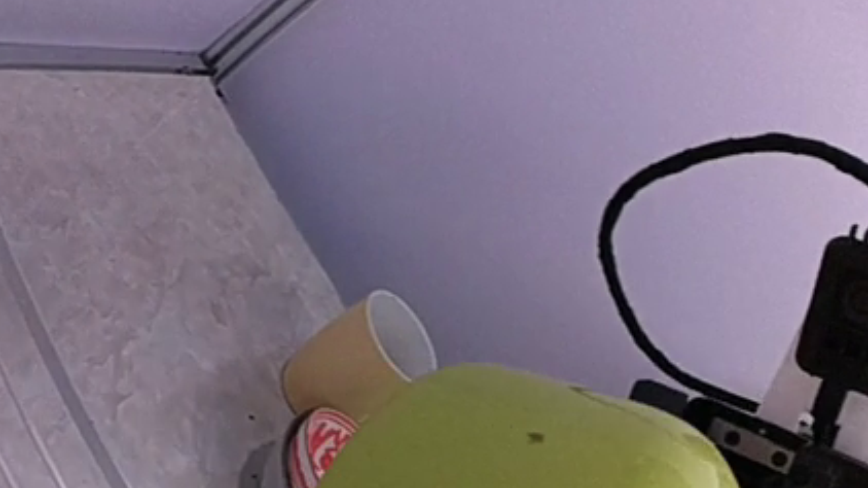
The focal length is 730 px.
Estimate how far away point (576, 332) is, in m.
0.727
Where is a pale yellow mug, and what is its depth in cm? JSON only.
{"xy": [375, 349], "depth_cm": 51.0}
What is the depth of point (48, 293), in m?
0.398
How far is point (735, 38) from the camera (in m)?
0.611
